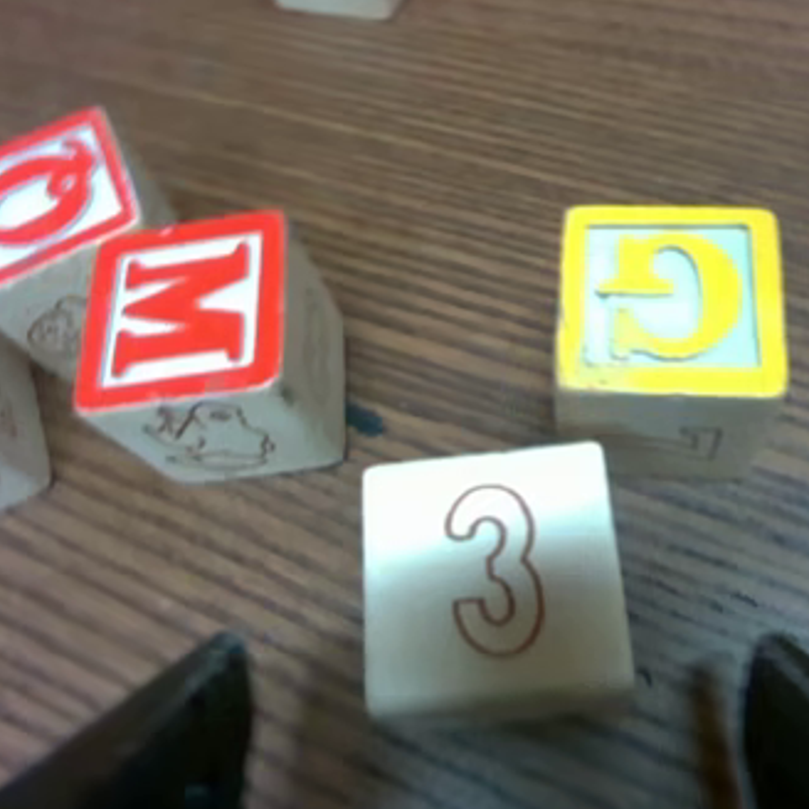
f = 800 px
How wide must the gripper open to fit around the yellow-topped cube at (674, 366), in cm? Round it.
Somewhere near 3 cm.

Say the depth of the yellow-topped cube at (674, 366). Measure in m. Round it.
Somewhere near 0.10 m.

